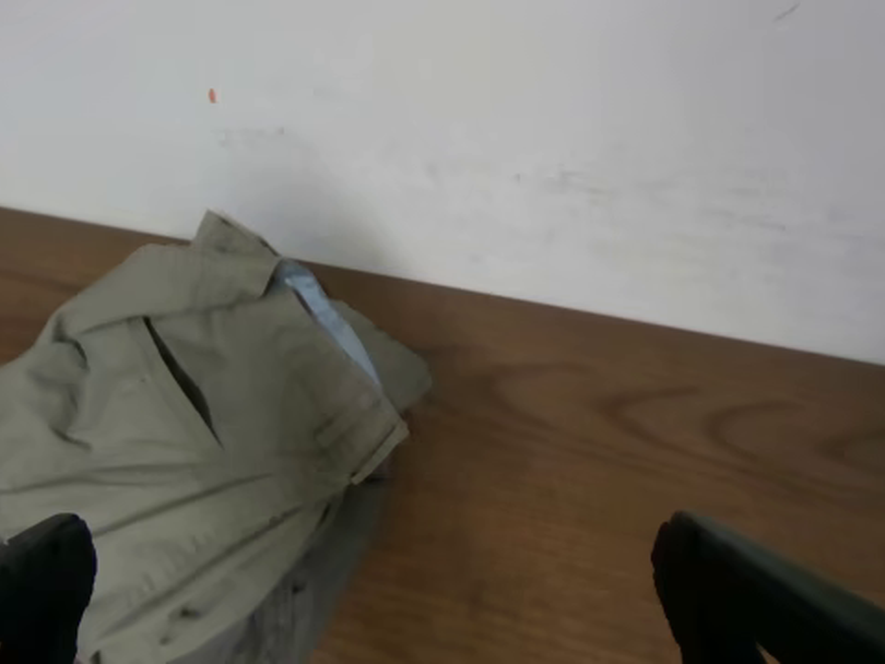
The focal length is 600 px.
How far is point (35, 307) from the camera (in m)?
0.529
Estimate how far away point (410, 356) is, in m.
0.468
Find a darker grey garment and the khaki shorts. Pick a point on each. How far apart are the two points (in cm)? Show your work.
Darker grey garment: at (343, 552), depth ≈ 41.2 cm
Khaki shorts: at (190, 425), depth ≈ 39.0 cm
Gap in the image plane ≈ 13.4 cm
Depth gap = 41.2 - 39.0 = 2.2 cm
Distance = √(gap in the image plane² + depth gap²) = √(13.4² + 2.2²) = 13.6 cm
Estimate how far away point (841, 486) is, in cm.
50.0
